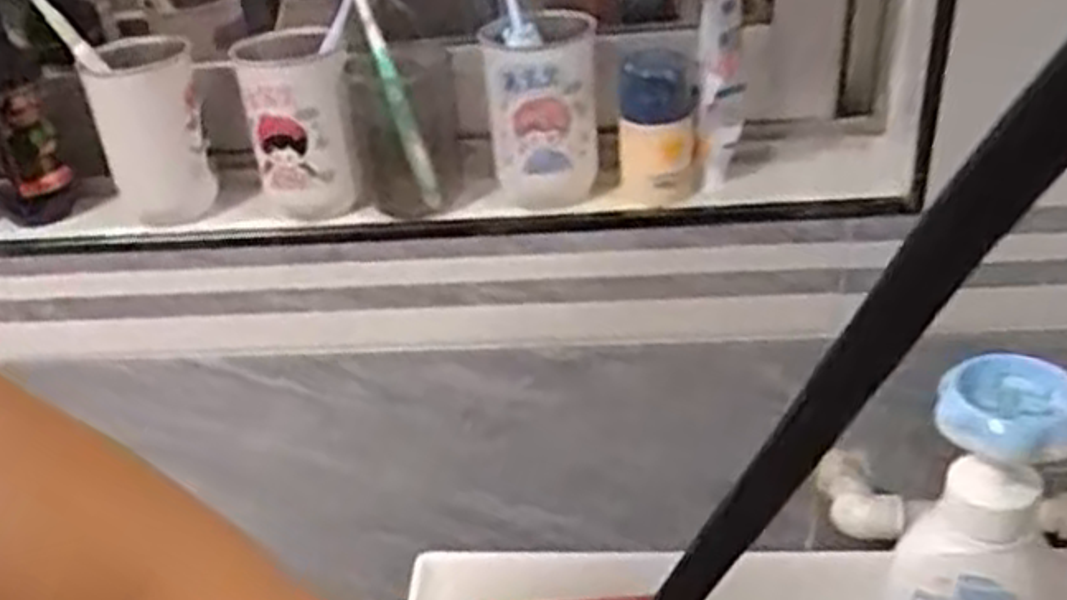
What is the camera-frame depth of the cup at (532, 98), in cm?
79.4
